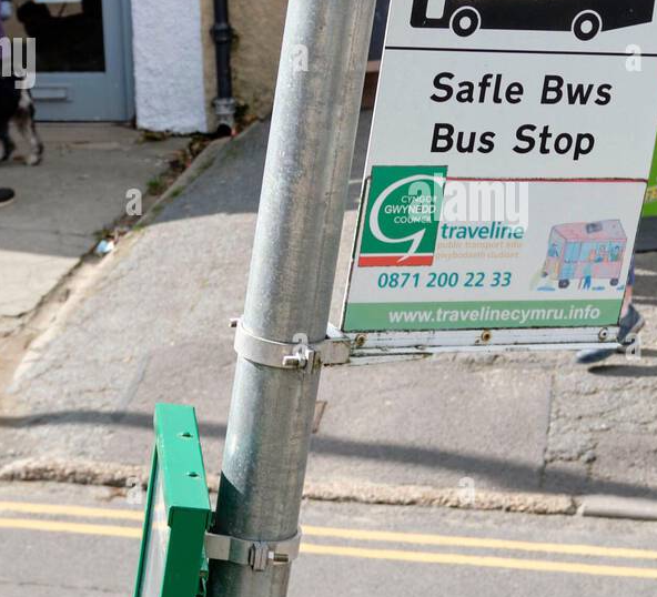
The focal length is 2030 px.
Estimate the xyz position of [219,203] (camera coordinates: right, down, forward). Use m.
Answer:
(-0.57, -0.50, 10.71)

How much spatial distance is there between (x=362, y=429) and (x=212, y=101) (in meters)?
4.31

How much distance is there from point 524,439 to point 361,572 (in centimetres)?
128

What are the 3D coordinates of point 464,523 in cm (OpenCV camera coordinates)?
(49, 81, 736)

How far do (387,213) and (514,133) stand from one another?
0.20m

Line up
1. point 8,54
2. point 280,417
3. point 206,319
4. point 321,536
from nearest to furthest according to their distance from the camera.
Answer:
point 280,417 → point 321,536 → point 206,319 → point 8,54

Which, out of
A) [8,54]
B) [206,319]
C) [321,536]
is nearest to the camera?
[321,536]

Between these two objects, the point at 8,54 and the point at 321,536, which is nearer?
the point at 321,536

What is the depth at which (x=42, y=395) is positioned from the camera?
8.64 meters

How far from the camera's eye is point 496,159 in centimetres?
265

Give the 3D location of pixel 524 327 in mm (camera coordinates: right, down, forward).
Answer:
(270, 41, 2802)

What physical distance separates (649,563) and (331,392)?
197 centimetres

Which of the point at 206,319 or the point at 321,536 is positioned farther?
the point at 206,319

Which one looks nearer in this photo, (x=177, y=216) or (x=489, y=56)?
(x=489, y=56)

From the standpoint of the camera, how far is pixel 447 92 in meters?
2.61

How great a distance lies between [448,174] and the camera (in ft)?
8.72

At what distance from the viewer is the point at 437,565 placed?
6.96 meters

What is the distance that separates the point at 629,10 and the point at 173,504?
2.85 feet

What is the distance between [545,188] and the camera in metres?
2.71

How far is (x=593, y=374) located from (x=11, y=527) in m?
2.53

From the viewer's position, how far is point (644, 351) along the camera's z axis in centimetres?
869

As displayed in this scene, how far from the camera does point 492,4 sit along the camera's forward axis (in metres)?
2.58

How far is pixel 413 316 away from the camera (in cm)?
274
